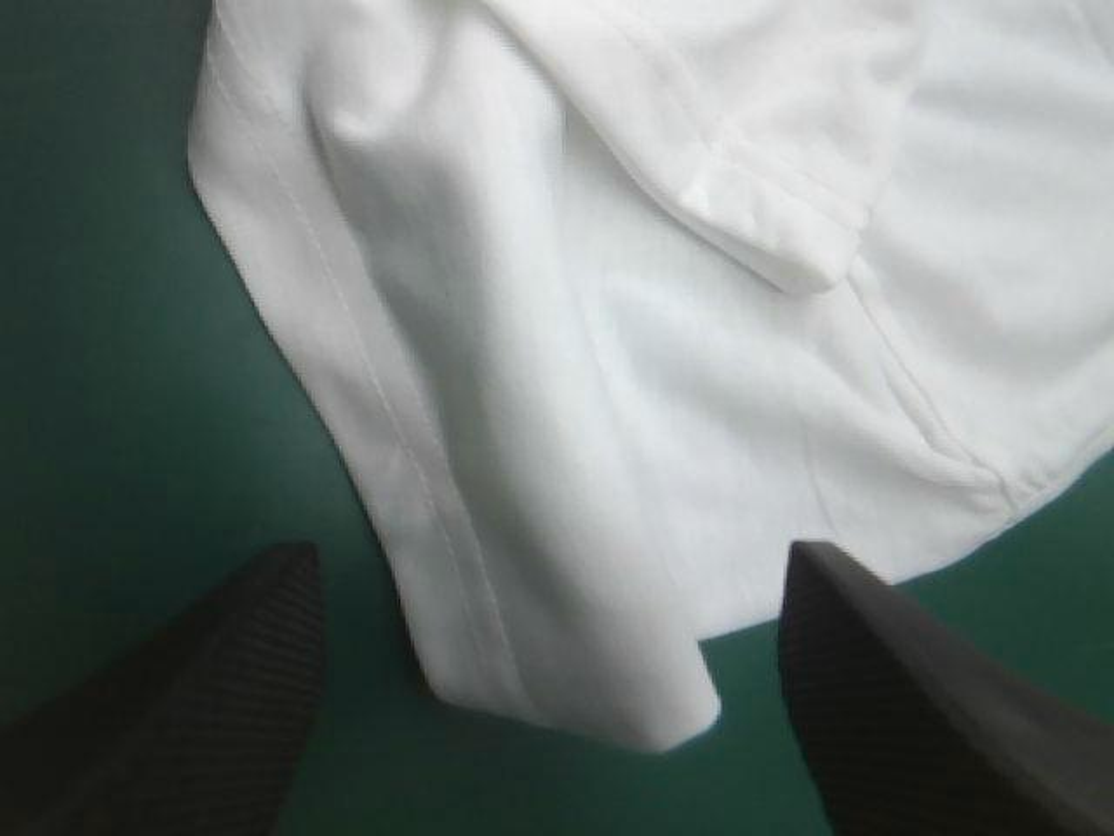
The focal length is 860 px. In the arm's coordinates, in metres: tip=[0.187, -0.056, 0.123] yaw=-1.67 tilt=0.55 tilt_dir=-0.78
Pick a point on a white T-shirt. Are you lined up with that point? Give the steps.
White T-shirt: at (644, 295)
Where the gripper would land: (491, 566)
Error right in the picture ≈ 0.039 m
Error up in the picture ≈ 0.051 m
Picture right, in the arm's axes = (cos(yaw), sin(yaw)) = (cos(-1.67), sin(-1.67)) = (-0.099, -0.995)
Picture up, in the arm's axes = (-sin(yaw), cos(yaw)) = (0.995, -0.099)
Move = error right · picture right + error up · picture up = 0.039 · (-0.099, -0.995) + 0.051 · (0.995, -0.099) = (0.047, -0.044) m
Goal = tip + move = (0.187, -0.056) + (0.047, -0.044) = (0.234, -0.100) m
Distance to move = √(0.047² + (-0.044)²) = 0.064 m
Lined up (within 0.02 m)? 0.064 ≥ 0.02, so no
